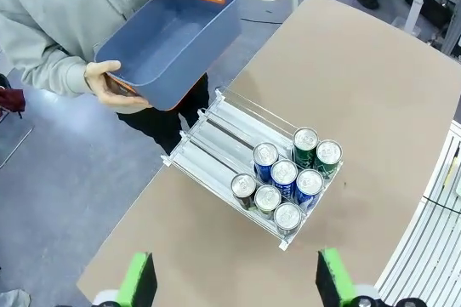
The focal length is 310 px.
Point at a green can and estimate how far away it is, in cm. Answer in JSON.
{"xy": [329, 150], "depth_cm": 58.6}
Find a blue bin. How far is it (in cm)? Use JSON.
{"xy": [170, 42], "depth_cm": 65.5}
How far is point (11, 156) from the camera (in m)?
2.031
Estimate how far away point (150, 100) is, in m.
0.545
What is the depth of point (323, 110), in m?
0.774
